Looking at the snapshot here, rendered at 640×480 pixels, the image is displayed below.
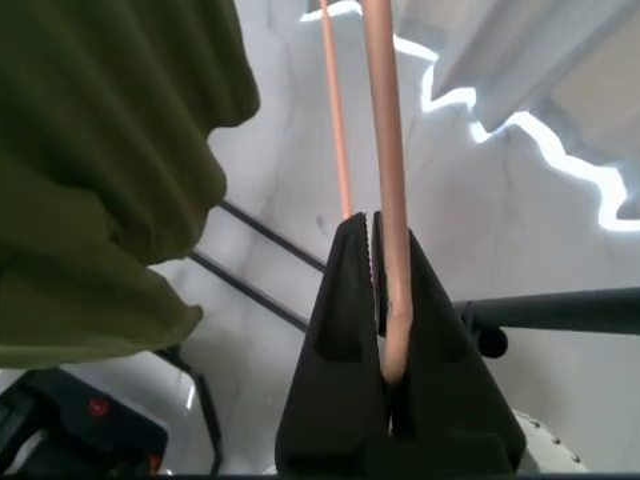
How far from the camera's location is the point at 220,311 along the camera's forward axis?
103.3cm

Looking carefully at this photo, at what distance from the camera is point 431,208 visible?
1.120 meters

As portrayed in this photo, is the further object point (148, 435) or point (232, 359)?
point (232, 359)

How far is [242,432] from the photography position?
3.252 feet

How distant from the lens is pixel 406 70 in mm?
1190

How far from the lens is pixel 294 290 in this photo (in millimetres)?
1050

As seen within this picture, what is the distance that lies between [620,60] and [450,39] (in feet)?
1.207

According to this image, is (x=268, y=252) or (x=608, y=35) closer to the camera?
(x=608, y=35)

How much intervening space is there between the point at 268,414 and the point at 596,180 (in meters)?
1.070

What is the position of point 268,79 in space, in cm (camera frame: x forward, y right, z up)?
(114.4, -13.7, 42.7)

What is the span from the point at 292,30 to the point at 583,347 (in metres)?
1.158

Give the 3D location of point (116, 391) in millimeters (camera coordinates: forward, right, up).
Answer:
(779, -368, -274)

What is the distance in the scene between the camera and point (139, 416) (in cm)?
77.2

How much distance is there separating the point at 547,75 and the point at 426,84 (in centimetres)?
35.7

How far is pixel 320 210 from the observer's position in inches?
42.91

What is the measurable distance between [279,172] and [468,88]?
0.558 meters

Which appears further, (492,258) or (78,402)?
(492,258)

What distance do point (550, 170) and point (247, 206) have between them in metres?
0.837

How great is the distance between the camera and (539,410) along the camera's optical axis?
1.060 metres

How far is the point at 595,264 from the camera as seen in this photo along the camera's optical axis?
45.10 inches

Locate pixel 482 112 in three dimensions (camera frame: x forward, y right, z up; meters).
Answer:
(1.143, 0.436, 0.344)
